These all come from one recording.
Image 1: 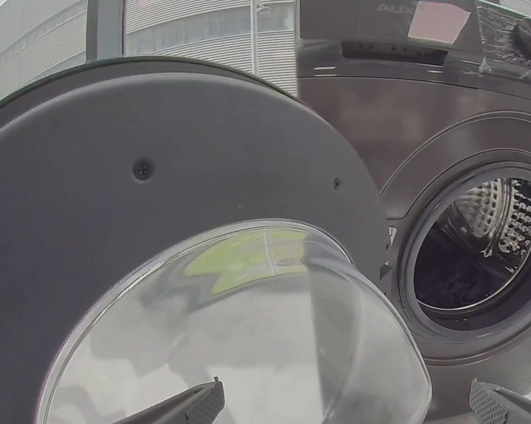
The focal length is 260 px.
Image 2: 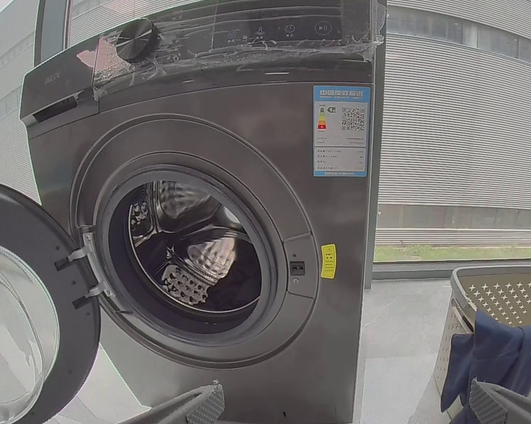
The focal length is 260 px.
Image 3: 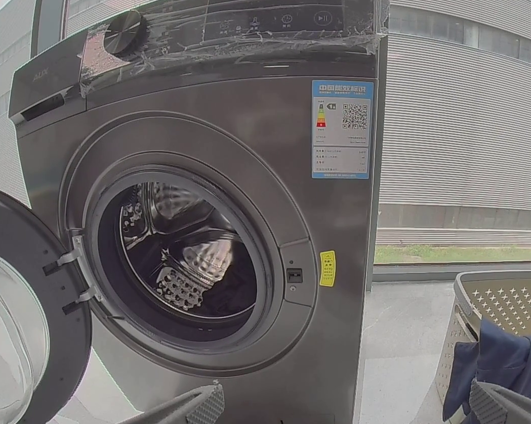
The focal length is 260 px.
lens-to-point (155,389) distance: 52.5 centimetres
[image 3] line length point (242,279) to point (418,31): 107.4 centimetres
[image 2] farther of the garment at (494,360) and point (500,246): point (500,246)
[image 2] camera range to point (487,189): 94.2 centimetres
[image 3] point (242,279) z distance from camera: 53.0 centimetres
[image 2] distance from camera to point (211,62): 30.8 centimetres
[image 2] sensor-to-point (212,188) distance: 36.6 centimetres
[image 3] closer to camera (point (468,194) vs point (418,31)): point (418,31)
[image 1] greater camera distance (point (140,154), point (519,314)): point (519,314)
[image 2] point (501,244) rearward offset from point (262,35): 71.5 centimetres
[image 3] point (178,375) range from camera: 48.2 centimetres
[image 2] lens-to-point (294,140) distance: 32.0 centimetres
